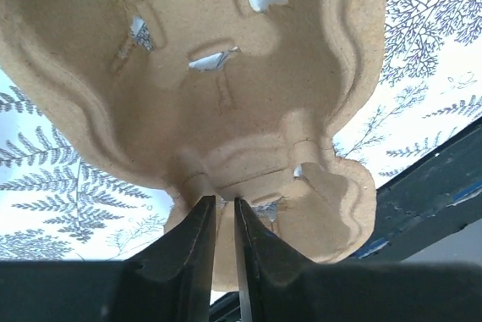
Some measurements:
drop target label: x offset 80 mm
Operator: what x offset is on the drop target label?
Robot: 80 mm
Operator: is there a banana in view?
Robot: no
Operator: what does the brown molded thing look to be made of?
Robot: molded paper pulp or cardboard
Operator: gap between jaw tips and the tray at [217, 69]? Round it. Use a full sentence.
Robot: Right now, the tray at [217, 69] is 2 inches from the gripper tips.
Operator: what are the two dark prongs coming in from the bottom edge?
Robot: gripper fingers
